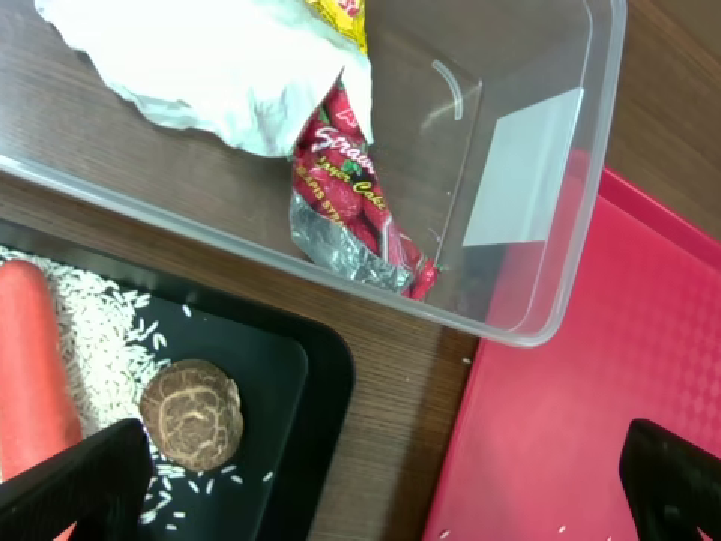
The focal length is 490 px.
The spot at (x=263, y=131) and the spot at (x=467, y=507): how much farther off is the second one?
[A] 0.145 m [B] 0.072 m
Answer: [B] 0.072 m
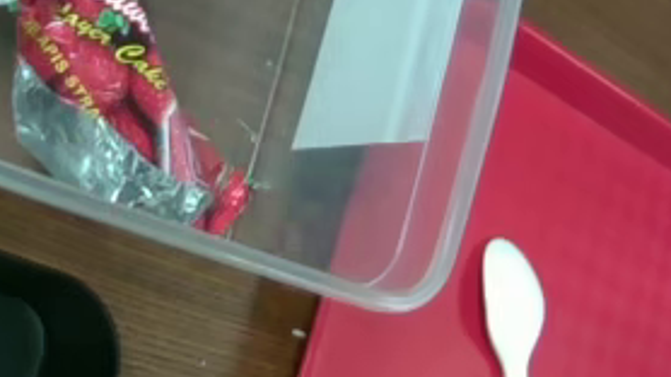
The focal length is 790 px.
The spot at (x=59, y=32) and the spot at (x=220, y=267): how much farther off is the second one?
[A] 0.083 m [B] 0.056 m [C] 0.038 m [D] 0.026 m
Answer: [A] 0.083 m
